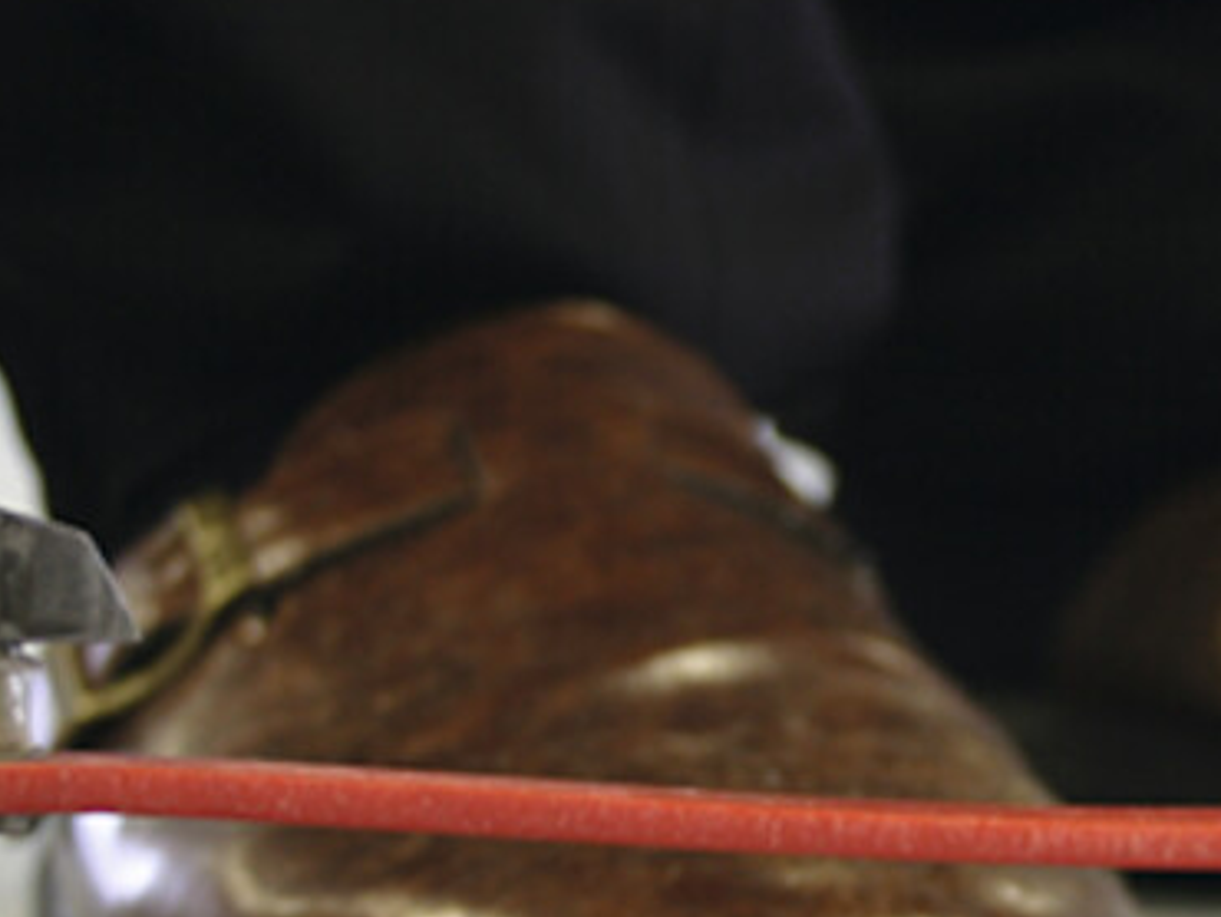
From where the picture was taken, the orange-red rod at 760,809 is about 41.5 cm away.
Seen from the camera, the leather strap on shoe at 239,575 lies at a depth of 58.0 cm.
